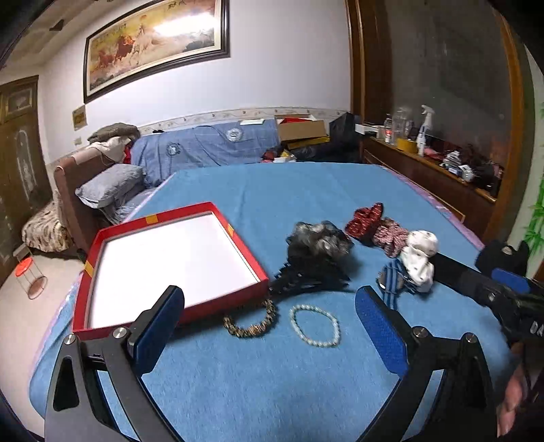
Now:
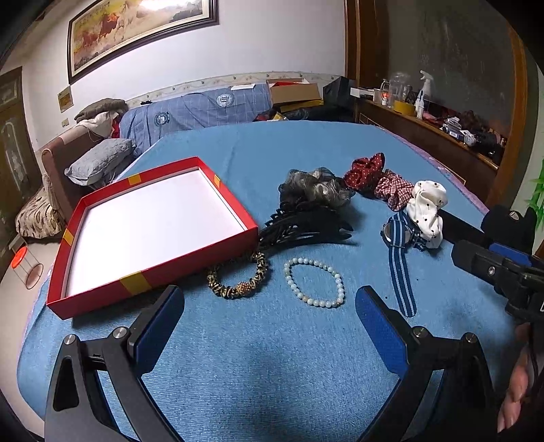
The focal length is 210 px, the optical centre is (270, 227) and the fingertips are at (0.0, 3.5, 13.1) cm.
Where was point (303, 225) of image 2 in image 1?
[307, 276]
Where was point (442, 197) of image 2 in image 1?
[432, 247]
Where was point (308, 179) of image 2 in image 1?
[313, 236]
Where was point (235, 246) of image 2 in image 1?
[248, 295]
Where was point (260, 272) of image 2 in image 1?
[269, 317]
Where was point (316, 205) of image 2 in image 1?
[318, 259]
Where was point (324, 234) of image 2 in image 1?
[325, 284]
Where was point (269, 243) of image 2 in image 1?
[277, 292]
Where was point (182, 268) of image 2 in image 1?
[202, 312]
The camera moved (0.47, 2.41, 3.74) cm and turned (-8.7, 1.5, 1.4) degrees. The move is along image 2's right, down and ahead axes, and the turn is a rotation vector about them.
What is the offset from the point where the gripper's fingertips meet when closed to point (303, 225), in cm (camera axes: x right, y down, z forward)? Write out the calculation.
Same point in image 1: (307, 276)
Lens distortion: too large to triangulate
Estimated depth ≈ 22.8 cm
Right of the camera = (x − centre x) × depth ÷ focal length = (303 − 270) × 22.8 ÷ 210 = 3.6 cm
Down from the camera = (y − centre y) × depth ÷ focal length = (225 − 227) × 22.8 ÷ 210 = -0.2 cm
Offset = (right, down, depth) − fingertips = (3.6, -0.2, 22.8) − (0.0, 3.5, 13.1) = (3.6, -3.7, 9.7) cm
If I closed now, would that point be between the fingertips? no
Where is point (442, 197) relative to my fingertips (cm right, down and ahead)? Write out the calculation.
Same point in image 1: (432, 247)
Lens distortion: too large to triangulate
Estimated depth ≈ 19.4 cm
Right of the camera ≈ 21.7 cm
Down from the camera ≈ -3.7 cm
Offset = (right, down, depth) − fingertips = (21.7, -3.7, 19.4) − (0.0, 3.5, 13.1) = (21.7, -7.2, 6.3) cm
If I closed now, would that point be between the fingertips? no
